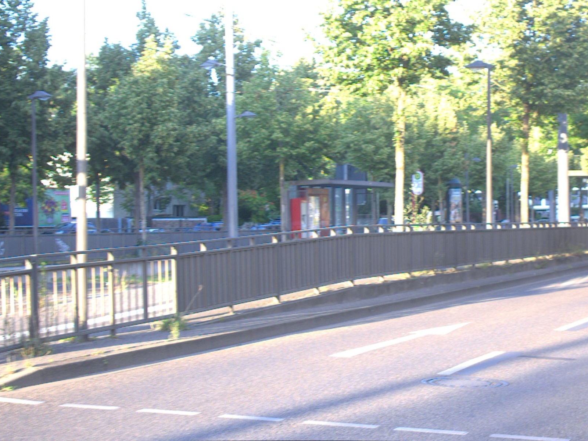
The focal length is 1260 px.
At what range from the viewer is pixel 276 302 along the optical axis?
17.5 meters

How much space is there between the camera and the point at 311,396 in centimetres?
1073

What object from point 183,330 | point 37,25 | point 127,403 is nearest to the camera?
point 127,403

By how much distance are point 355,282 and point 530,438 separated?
434 inches

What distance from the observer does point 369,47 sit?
77.5 ft

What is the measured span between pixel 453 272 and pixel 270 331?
424 inches

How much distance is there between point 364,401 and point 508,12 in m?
23.4

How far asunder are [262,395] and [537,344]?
17.4ft

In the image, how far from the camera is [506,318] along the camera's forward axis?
19171 millimetres

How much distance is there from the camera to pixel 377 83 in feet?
78.4

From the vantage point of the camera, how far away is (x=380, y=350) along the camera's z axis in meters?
14.3

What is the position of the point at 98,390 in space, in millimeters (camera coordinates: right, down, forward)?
(-1739, 1501, 11203)

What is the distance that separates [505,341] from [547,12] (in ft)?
60.2

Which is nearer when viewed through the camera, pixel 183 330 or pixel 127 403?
pixel 127 403

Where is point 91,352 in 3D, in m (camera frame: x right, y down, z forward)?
(-2.05, 1.32, 12.73)

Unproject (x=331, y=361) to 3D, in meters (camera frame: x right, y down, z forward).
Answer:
(0.39, 1.47, 13.14)

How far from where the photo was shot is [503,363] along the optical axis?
43.5 ft

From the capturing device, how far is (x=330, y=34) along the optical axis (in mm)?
23504

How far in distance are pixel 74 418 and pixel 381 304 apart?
1060 cm

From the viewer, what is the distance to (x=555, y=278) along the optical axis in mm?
29312

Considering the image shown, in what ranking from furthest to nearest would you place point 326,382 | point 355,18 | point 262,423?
1. point 355,18
2. point 326,382
3. point 262,423

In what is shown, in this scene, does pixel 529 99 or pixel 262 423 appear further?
pixel 529 99

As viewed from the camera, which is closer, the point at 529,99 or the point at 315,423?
the point at 315,423
